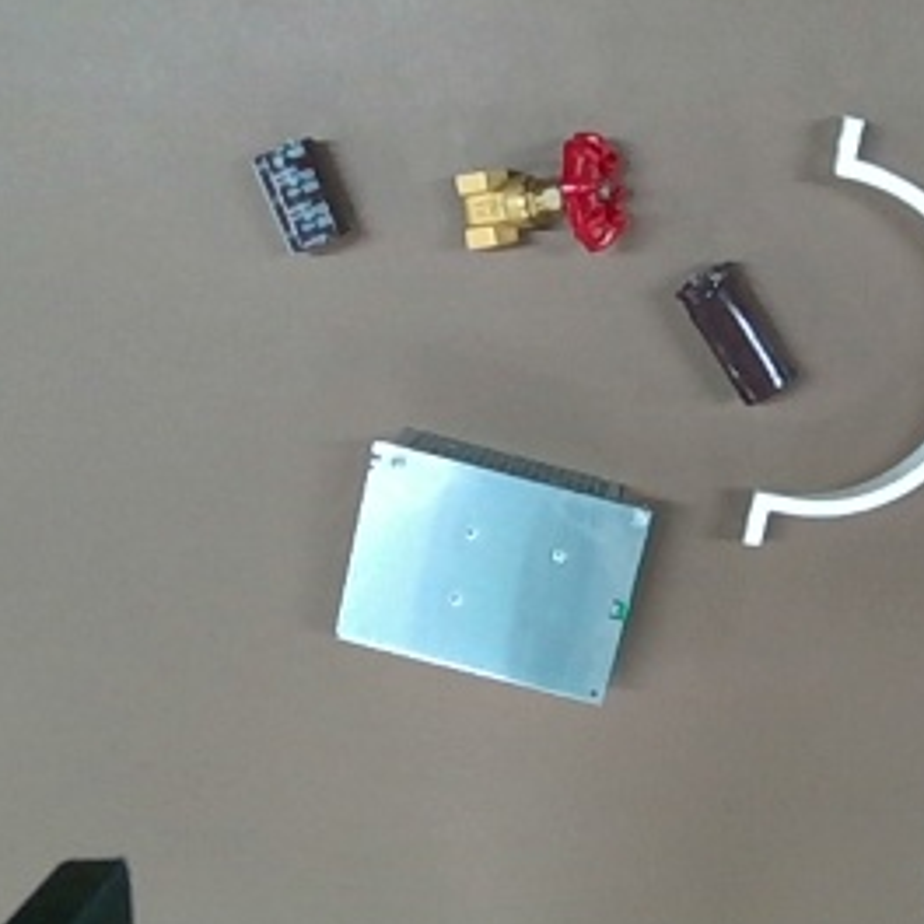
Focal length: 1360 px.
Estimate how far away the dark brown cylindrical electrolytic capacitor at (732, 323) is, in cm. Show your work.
Real span ≈ 6.5 cm
Opposite edges: (702, 270), (773, 394)
Apparent span = √((773 - 702)² + (394 - 270)²) = 143 px
Depth = focal length × real span / apparent span = 1360 × 6.5 / 143 = 61.8 cm
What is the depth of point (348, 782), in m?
0.691
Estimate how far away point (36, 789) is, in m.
0.703
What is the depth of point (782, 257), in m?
0.622
